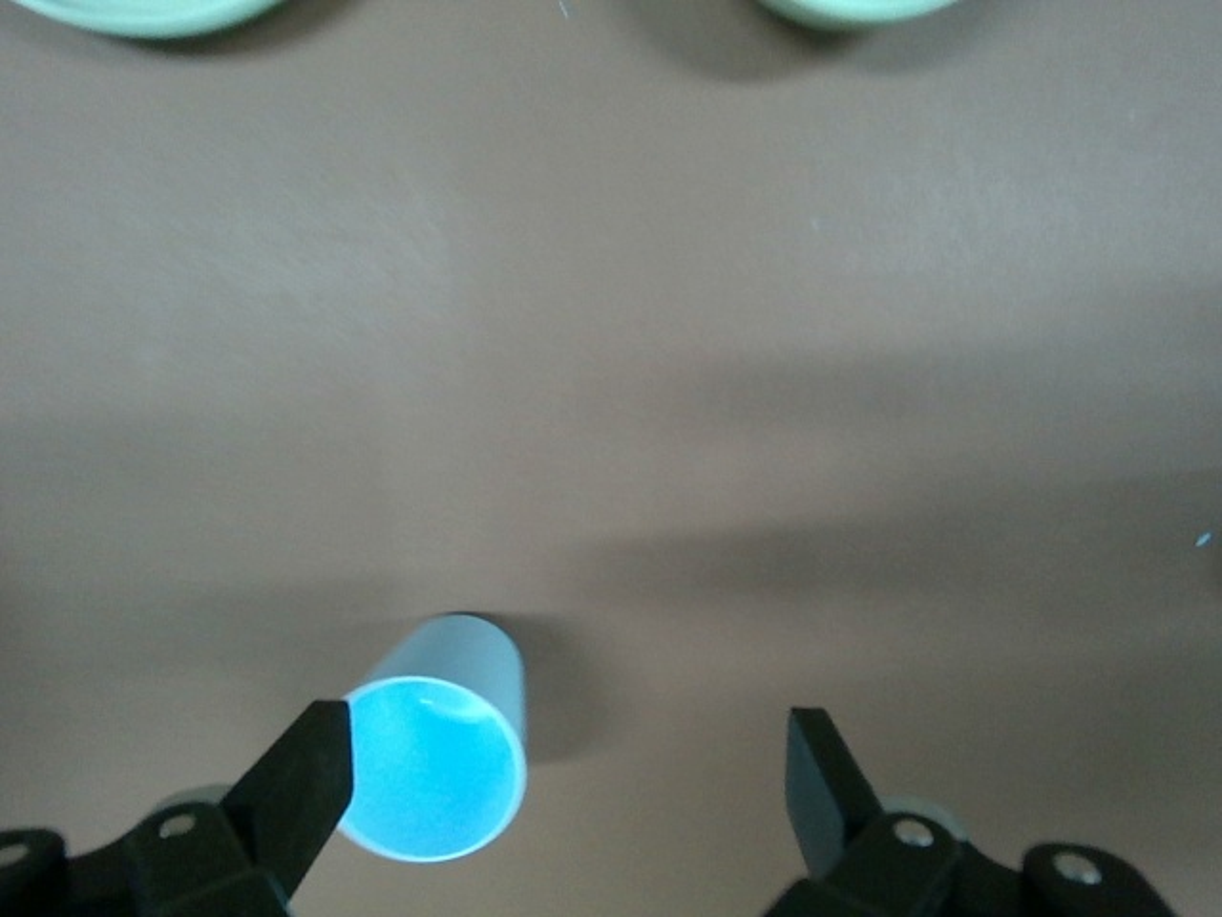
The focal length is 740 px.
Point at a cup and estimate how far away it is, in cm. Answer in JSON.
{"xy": [440, 711], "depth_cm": 35.1}
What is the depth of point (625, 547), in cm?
34.7
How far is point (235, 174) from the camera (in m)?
0.307
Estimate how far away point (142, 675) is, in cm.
34.8
